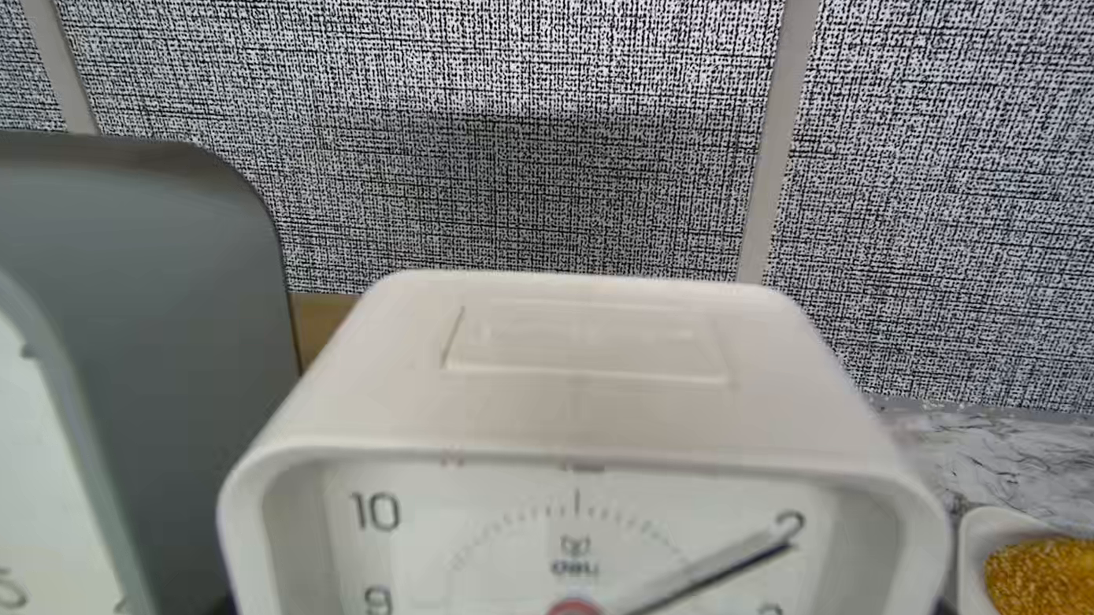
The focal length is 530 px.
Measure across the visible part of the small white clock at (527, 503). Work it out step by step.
Physical size ≈ 7.7 cm
Opposite edges: (219, 503), (936, 503)
Apparent size = 936 - 219 = 717 px
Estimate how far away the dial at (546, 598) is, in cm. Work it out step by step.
Physical size ≈ 6.3 cm
Opposite edges: (333, 594), (810, 604)
Apparent size = sqrt((810 - 333)^2 + (604 - 594)^2) = 477 px
Distance from the camera = focal length * physical size / apparent size = 530 * 6.3 / 477 = 7.0 cm
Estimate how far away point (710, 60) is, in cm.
38.1
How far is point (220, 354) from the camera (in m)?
0.090
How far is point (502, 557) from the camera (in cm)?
6.7
